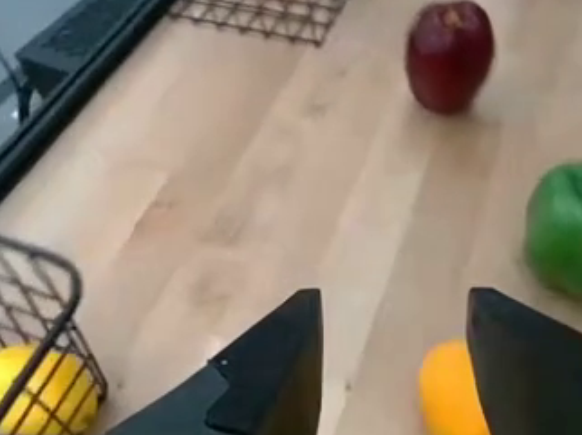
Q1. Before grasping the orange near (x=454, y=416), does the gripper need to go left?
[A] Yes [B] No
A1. B

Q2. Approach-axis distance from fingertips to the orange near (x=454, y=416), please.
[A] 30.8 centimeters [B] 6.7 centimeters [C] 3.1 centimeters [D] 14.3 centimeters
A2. D

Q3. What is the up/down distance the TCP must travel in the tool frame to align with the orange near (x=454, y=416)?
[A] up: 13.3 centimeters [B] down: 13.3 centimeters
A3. B

